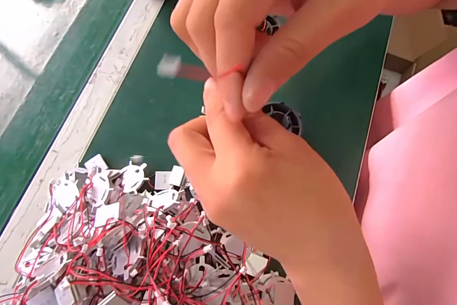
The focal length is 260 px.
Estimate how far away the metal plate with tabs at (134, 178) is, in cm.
28.4
